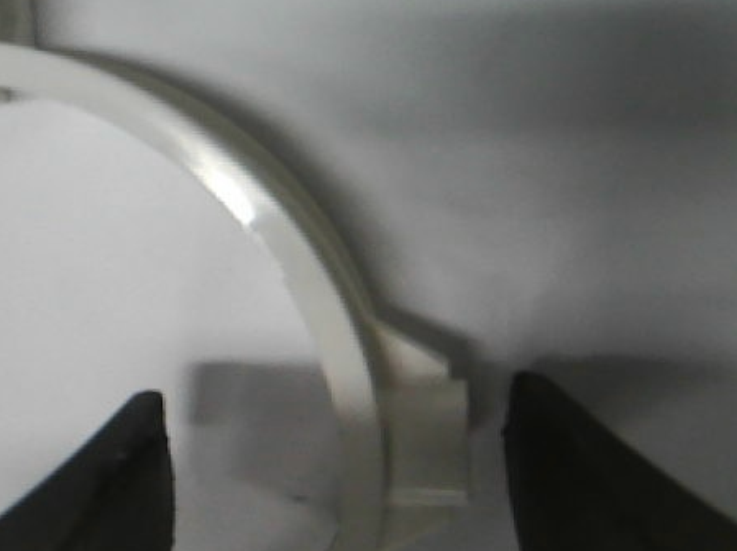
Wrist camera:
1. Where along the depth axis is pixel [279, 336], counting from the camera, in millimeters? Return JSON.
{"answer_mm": 132}
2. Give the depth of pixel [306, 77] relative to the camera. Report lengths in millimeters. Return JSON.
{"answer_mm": 121}
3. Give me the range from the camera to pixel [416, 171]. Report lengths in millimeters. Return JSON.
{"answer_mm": 122}
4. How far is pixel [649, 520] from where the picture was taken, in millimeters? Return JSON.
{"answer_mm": 79}
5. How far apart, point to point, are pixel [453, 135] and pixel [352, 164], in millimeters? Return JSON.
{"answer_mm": 16}
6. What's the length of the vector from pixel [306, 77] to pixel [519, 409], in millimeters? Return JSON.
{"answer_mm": 57}
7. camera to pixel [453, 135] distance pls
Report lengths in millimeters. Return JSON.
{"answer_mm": 120}
